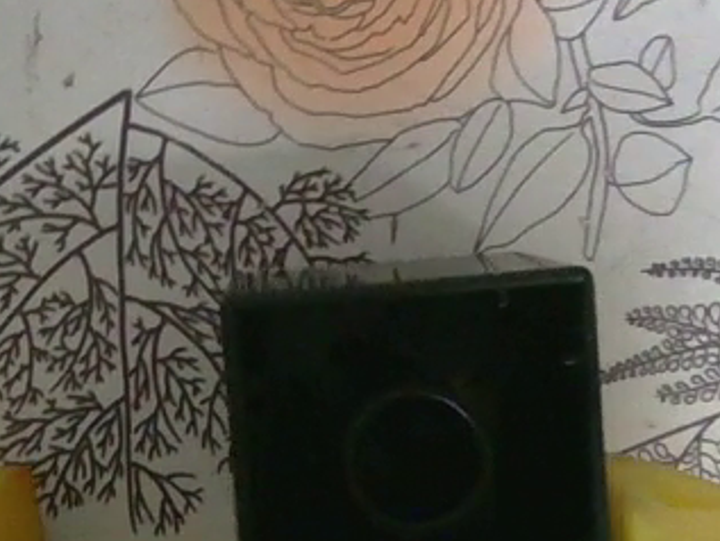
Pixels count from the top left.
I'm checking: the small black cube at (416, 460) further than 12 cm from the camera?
no

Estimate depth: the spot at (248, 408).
7.7 cm

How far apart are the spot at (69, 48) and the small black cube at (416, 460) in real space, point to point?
5.6 cm

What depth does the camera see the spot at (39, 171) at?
9.4 cm

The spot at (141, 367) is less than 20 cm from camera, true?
yes

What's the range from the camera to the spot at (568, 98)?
10.0 cm

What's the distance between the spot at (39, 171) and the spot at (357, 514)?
4.9 cm

